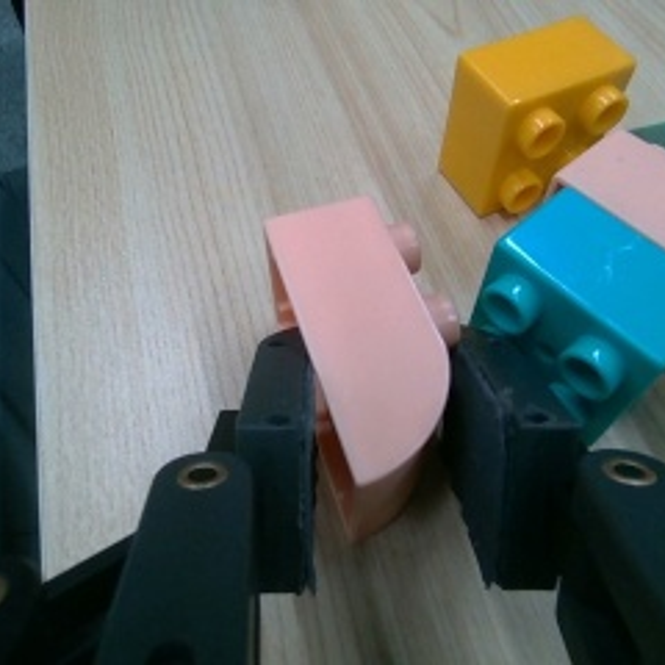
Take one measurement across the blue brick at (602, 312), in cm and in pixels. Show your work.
Physical size: about 3.1 cm
Edges: (518, 224), (660, 372)
Apparent size = sqrt((660 - 518)^2 + (372 - 224)^2) = 205 px
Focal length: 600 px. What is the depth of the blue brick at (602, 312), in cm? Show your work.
Depth = focal length * physical size / apparent size = 600 * 3.1 / 205 = 9.1 cm
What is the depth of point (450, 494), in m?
0.100
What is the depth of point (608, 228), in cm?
9.7
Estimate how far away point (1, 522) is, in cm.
17.5
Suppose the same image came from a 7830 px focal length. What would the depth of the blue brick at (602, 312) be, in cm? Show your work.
Depth = focal length * physical size / apparent size = 7830 * 3.1 / 205 = 118.4 cm
